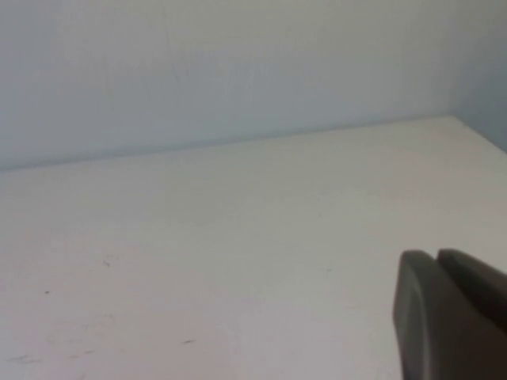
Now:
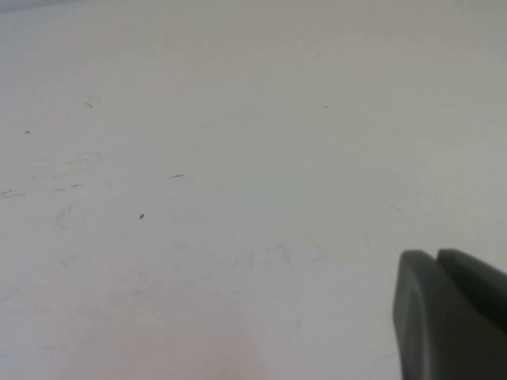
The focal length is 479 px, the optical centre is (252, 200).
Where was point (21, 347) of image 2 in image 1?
out of view
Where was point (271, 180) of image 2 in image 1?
[278, 346]
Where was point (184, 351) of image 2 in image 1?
out of view
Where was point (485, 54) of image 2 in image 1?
[473, 220]
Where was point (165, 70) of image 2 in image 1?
[179, 228]
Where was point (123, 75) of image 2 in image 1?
[141, 233]
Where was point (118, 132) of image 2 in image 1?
[133, 291]
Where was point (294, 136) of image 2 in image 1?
[299, 298]
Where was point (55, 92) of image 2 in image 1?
[77, 248]
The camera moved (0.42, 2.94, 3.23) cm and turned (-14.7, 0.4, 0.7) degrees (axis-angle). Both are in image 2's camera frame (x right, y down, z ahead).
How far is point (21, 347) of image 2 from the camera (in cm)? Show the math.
In image 1: out of view, so can't triangulate
Estimated depth ≈ 28.3 cm
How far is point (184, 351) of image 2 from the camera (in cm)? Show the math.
In image 1: out of view, so can't triangulate
Estimated depth ≈ 26.9 cm
